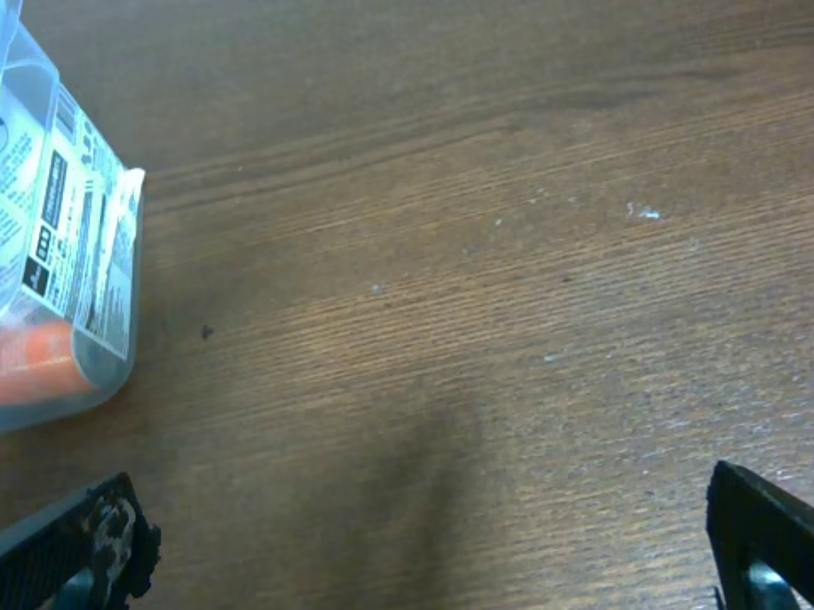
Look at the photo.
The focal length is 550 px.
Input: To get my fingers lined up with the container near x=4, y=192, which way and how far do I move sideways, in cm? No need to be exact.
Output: 11 left
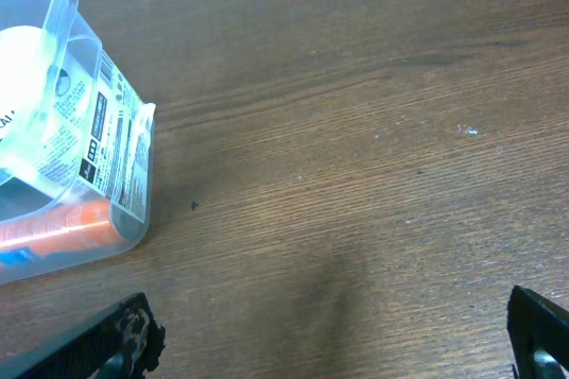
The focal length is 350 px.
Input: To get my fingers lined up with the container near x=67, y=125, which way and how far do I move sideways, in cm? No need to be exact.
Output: 11 left
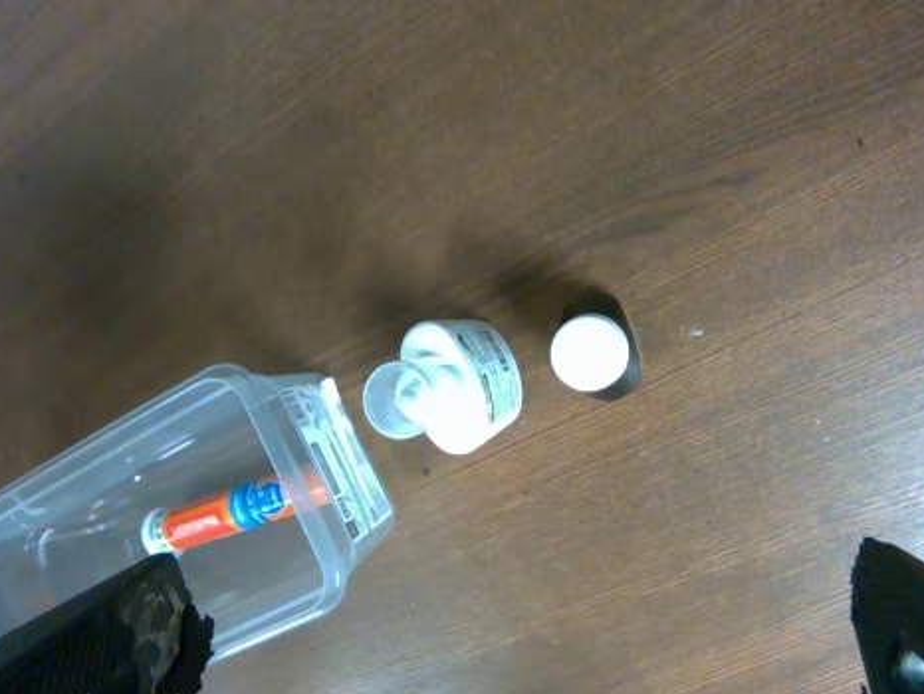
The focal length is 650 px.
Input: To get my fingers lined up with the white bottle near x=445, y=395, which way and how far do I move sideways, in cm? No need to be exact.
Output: 2 left
